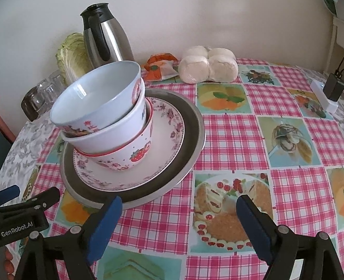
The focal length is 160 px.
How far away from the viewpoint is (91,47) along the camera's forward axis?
343 millimetres

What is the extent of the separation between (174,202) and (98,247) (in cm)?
15.7

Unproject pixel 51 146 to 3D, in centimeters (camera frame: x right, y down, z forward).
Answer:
(-33.1, 1.0, 34.6)

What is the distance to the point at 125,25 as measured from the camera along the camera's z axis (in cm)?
44.5

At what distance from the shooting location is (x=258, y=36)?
41.8cm

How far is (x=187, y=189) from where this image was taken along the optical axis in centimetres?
22.0

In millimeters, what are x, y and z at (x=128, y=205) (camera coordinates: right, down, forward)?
(-46, 68, 154)

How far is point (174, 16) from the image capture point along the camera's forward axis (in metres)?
0.420

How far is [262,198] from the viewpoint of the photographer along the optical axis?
18.8cm

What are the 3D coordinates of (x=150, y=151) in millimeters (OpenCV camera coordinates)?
(-33, 18, 238)

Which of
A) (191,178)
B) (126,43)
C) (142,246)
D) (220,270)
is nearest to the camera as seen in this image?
(220,270)

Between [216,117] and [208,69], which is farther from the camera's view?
[208,69]

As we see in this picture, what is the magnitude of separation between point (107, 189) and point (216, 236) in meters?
0.148

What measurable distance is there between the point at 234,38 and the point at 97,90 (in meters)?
0.498

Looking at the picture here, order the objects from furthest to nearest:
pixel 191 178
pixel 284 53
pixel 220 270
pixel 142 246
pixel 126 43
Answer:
pixel 284 53 > pixel 126 43 > pixel 191 178 > pixel 142 246 > pixel 220 270

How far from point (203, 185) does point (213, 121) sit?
131mm

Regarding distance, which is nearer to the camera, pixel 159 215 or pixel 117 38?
pixel 159 215

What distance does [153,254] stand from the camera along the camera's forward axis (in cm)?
16.5

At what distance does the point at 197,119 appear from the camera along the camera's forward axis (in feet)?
0.741

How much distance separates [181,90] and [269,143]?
8.92 inches

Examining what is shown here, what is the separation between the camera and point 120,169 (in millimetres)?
200

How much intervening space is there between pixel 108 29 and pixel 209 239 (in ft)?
1.588

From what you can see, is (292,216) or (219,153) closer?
(292,216)
